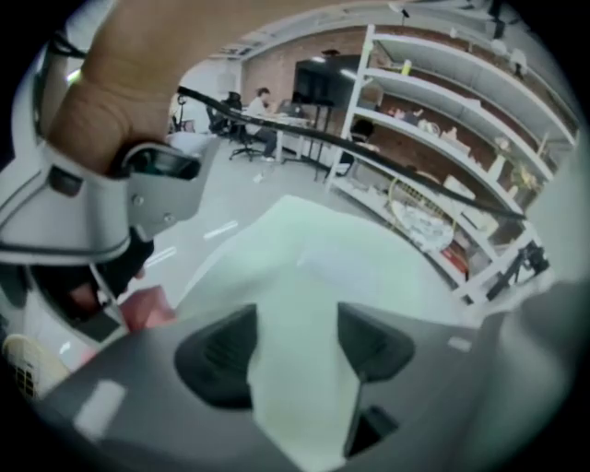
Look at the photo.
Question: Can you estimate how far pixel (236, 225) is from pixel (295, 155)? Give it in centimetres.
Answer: Approximately 222.8 cm

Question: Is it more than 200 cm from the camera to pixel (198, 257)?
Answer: No

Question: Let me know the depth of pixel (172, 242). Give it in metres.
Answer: Approximately 0.908 m

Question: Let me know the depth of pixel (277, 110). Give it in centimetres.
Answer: Approximately 202.4 cm

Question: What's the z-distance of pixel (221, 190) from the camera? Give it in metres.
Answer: Approximately 1.459 m

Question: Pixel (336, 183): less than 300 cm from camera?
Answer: Yes

